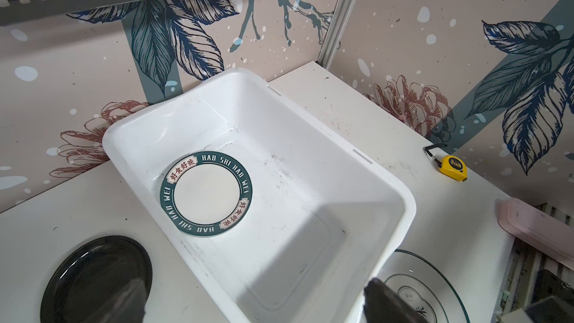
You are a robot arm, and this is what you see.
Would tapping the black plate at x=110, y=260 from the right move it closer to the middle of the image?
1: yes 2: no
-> 2
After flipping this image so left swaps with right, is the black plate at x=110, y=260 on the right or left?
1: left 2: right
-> 2
